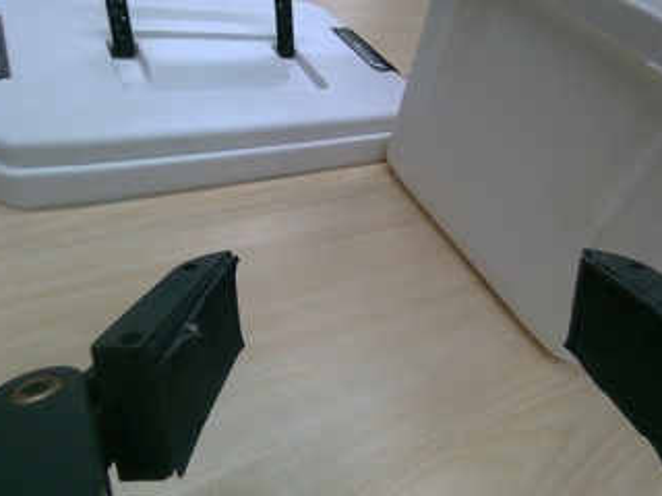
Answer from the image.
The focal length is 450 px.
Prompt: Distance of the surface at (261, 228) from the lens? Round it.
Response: 25 centimeters

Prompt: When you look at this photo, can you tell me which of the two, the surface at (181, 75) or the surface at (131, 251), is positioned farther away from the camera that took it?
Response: the surface at (181, 75)

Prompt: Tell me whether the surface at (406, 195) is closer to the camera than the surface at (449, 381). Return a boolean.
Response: false

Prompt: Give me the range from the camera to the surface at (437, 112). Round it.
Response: 25 centimeters

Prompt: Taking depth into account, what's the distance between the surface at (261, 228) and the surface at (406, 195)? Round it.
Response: 10 centimeters

